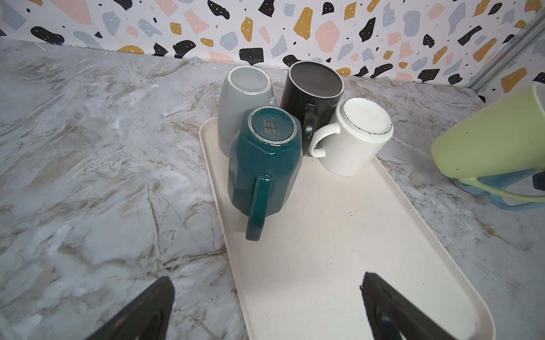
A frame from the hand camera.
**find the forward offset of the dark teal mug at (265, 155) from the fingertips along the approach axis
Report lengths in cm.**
The dark teal mug at (265, 155) is 9.3cm ahead.

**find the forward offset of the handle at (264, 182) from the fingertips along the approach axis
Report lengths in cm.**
The handle at (264, 182) is 9.3cm ahead.

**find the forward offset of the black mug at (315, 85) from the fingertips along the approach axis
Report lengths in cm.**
The black mug at (315, 85) is 20.5cm ahead.

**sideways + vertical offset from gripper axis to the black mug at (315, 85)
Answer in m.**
In the gripper frame, pointing the fingers straight at the black mug at (315, 85) calls for a shift of 0.059m right and 0.076m up.

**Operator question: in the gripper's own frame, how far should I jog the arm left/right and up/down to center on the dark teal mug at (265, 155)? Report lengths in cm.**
It's 0.3cm left and 2.9cm up in the gripper's frame.

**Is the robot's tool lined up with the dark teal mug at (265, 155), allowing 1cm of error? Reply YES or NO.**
NO

